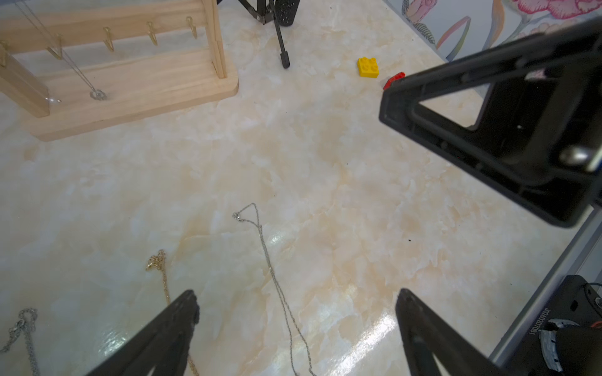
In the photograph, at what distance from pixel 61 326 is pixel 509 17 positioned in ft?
2.415

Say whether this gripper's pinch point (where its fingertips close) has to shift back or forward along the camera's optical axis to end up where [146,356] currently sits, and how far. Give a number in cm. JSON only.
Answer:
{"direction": "back", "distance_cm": 3.0}

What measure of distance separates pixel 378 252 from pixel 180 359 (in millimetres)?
225

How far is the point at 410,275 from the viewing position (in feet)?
0.821

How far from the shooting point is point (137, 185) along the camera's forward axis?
24.1cm

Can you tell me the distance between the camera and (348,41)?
39.2 cm

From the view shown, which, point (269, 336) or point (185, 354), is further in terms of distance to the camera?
point (269, 336)

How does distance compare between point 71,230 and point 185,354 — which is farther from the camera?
point 71,230

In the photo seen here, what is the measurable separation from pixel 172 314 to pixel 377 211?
24.8 cm

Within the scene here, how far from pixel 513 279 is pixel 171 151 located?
0.456 meters

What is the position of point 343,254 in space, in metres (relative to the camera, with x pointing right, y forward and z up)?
(0.053, 0.248, -0.078)

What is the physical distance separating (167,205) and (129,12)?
0.186 m

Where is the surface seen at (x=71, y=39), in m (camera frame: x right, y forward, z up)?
(-0.221, 0.204, 0.130)

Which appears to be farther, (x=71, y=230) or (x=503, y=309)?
(x=503, y=309)

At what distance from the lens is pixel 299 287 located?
0.747 feet

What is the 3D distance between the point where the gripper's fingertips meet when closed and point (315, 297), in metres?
0.147

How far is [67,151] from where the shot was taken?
24.2 centimetres

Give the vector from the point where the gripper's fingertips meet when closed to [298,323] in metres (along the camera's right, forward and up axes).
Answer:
(0.000, 0.120, -0.084)

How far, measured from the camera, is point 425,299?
243 mm

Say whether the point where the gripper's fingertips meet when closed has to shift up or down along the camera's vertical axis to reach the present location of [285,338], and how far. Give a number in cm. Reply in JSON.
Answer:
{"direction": "down", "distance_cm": 9.3}

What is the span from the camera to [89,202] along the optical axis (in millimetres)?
227

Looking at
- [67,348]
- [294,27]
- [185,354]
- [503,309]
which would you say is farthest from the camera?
[294,27]

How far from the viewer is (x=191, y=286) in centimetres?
21.3

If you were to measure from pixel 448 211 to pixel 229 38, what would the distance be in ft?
1.367

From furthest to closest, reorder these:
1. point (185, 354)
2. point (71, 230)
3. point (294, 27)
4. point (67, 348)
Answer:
point (294, 27), point (71, 230), point (67, 348), point (185, 354)

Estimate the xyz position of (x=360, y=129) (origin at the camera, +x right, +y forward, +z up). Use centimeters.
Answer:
(9.4, 32.0, 7.6)

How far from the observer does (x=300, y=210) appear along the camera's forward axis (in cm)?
25.9
